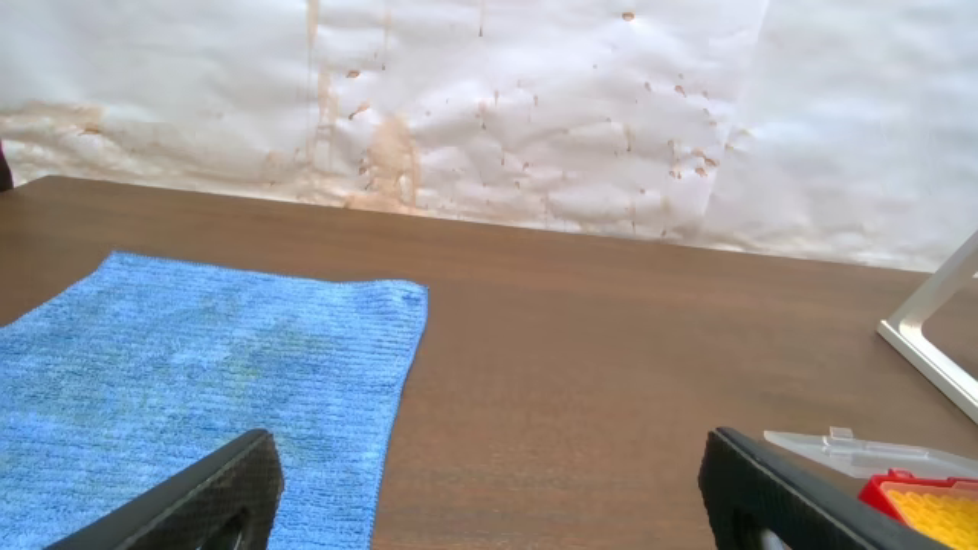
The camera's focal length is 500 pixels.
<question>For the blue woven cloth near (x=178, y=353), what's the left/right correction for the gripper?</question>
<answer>Left 0.229 m</answer>
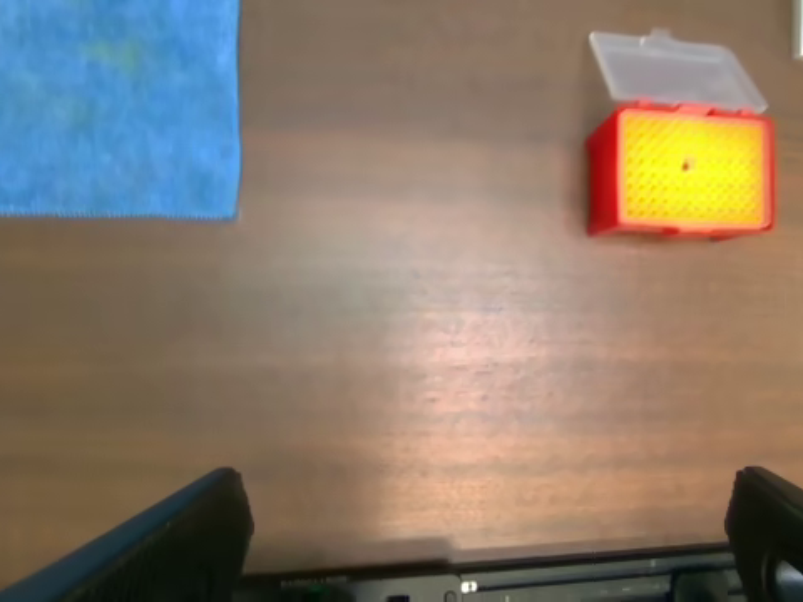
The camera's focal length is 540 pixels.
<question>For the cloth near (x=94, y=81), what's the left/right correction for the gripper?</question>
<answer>Left 0.271 m</answer>
